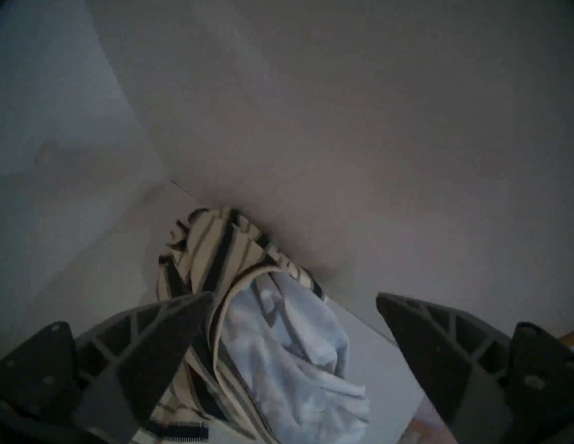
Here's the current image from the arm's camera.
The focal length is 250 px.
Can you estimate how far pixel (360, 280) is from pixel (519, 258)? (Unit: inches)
5.7
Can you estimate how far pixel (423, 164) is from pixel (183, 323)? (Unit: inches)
4.9
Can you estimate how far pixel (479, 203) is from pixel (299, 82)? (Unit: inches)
4.4
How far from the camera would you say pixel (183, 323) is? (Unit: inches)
3.4
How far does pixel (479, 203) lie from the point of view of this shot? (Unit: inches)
4.2
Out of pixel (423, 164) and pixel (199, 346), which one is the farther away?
pixel (199, 346)
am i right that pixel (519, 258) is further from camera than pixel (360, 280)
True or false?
False
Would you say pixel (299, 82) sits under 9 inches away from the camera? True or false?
True
